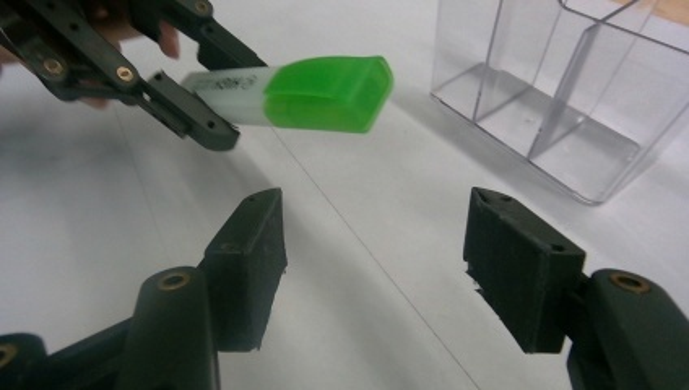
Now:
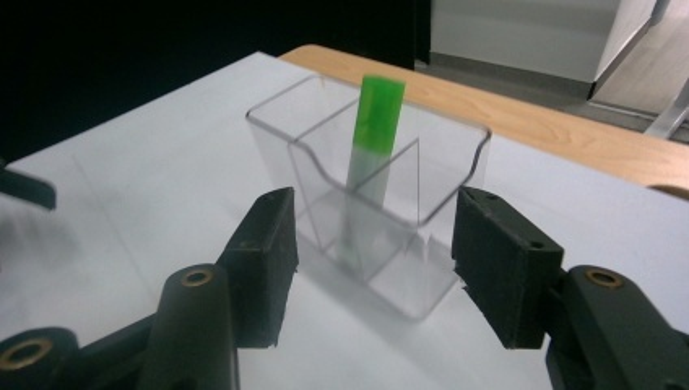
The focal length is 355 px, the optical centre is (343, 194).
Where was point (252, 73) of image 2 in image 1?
out of view
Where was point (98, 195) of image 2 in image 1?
hidden
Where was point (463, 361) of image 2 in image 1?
[654, 252]
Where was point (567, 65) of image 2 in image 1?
out of view
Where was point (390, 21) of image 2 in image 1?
out of view
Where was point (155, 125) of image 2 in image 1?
out of view
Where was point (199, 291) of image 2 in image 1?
on the gripper
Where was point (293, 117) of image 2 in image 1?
out of view
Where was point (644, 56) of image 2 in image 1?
out of view
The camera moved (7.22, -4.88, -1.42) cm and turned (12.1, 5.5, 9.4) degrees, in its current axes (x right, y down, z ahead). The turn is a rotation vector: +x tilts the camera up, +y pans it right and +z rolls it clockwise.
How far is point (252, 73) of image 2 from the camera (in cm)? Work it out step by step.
Same point in image 1: out of view, so can't triangulate
Depth ≈ 50.5 cm
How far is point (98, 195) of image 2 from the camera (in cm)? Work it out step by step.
Same point in image 1: hidden, so can't triangulate
Depth ≈ 34.7 cm
